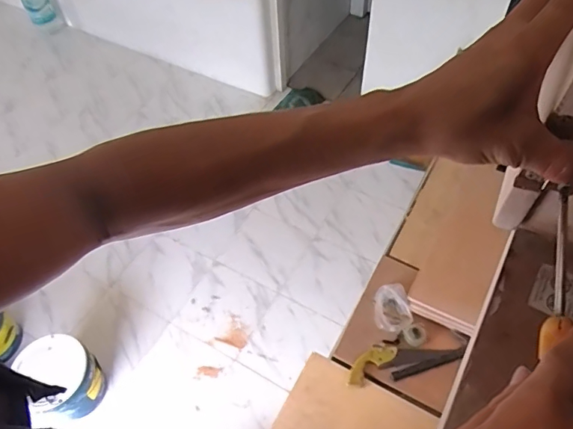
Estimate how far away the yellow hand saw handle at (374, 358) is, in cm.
129.5
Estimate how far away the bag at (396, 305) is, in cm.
136.1
